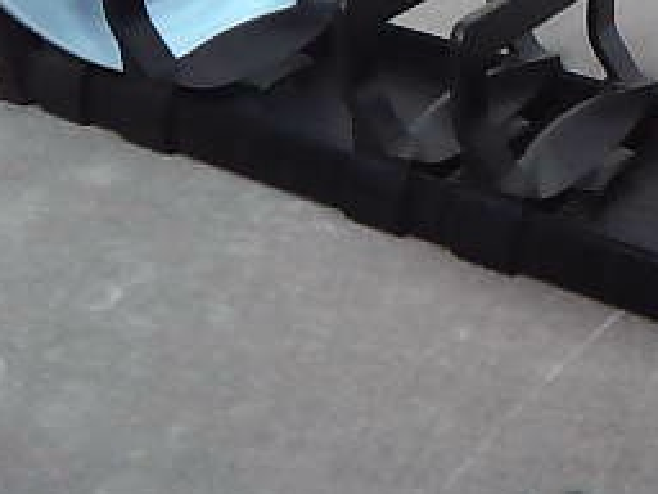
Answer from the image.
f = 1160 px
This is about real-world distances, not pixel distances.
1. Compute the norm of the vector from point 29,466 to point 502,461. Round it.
12cm.
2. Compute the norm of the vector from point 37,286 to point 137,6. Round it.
12cm.
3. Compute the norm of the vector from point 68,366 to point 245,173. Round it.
11cm.
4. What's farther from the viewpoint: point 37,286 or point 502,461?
Point 37,286.
